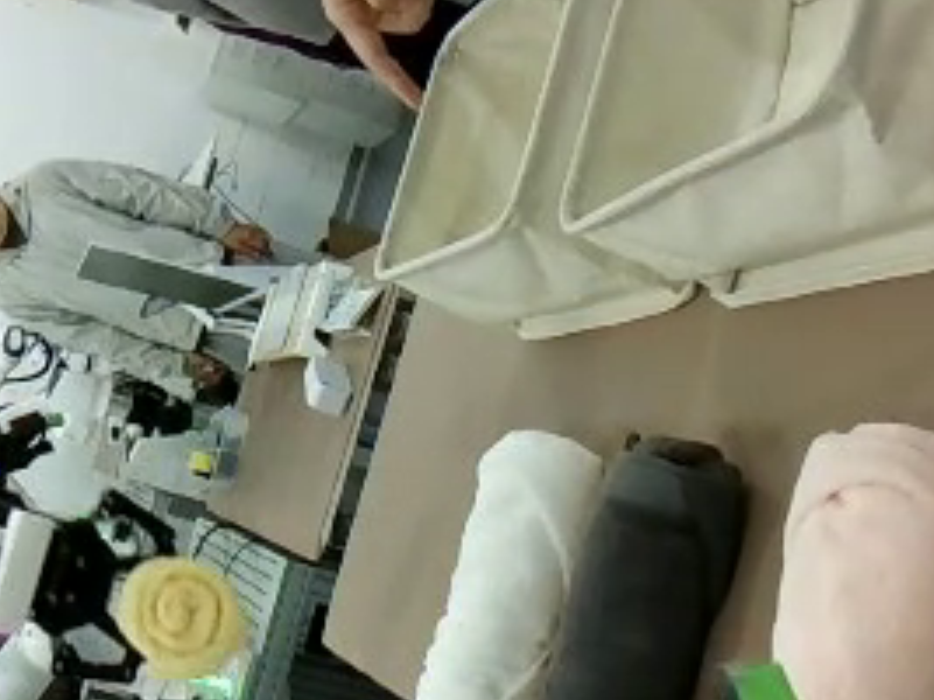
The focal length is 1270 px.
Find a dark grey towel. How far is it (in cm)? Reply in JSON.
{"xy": [662, 544], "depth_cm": 62.9}
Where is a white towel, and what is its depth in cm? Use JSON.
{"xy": [484, 666], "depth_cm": 77.1}
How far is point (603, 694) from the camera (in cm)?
62.3
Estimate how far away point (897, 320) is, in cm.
59.0
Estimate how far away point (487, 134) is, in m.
1.032
